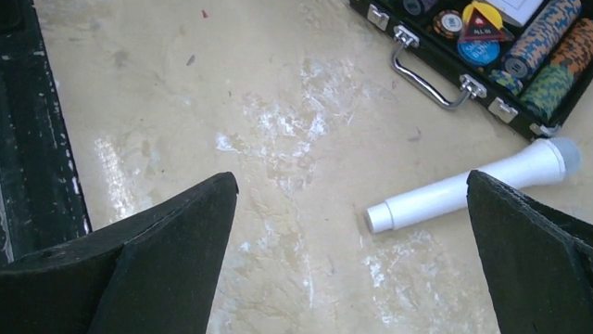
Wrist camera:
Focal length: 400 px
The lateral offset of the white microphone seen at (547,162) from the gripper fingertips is 19.8 cm right.
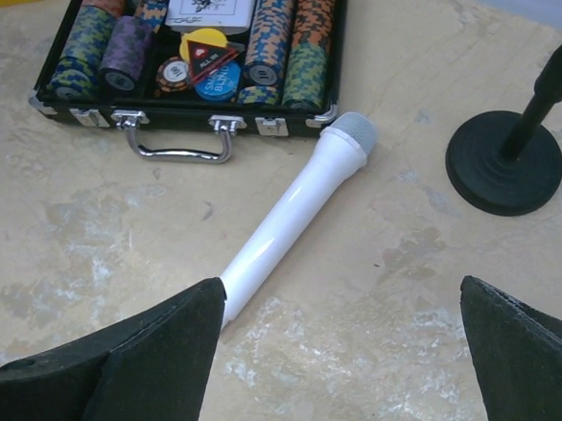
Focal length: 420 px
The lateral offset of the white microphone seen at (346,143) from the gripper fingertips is 0.4 cm right.
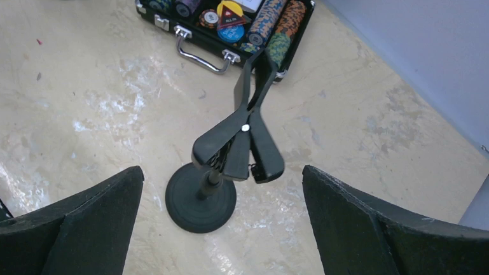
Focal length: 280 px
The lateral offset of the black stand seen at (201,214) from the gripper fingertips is 3.2 cm left.
